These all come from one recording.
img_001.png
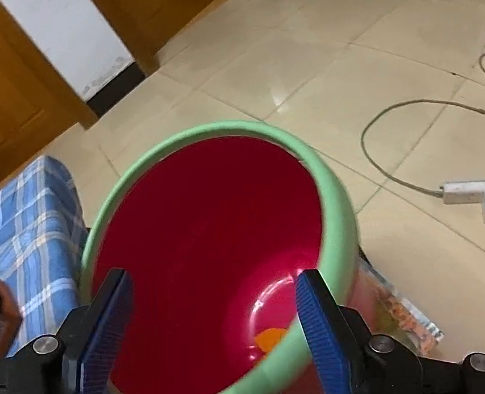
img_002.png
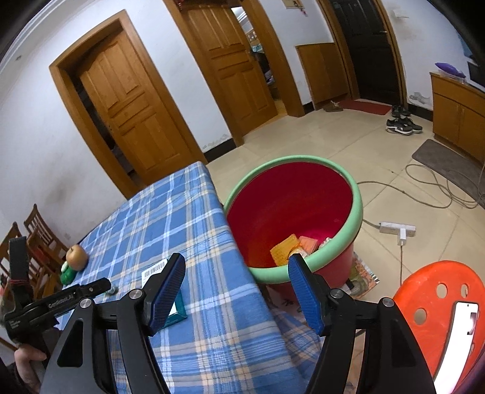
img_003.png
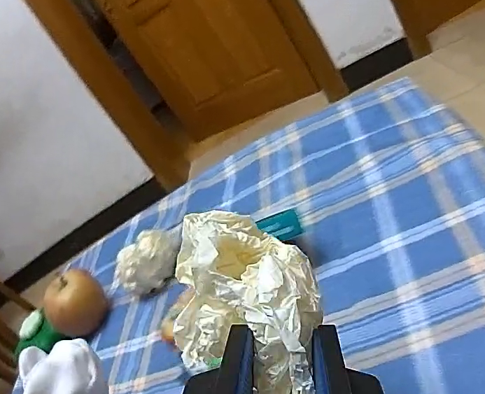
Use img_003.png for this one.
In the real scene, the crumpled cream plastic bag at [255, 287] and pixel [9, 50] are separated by 2.027 meters, point to point.
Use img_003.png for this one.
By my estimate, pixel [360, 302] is 0.261 meters from the camera.
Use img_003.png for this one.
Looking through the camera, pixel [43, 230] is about 2.184 meters away.
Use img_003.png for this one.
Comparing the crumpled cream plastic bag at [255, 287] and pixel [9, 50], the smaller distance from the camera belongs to the crumpled cream plastic bag at [255, 287].
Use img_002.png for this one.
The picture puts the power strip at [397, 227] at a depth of 0.586 meters.
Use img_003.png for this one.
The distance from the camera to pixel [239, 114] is 2.272 meters.
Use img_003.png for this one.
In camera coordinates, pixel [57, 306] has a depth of 0.397 meters.
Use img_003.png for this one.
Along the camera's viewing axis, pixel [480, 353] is 0.186 meters out.
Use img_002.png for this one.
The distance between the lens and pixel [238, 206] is 0.377 meters.
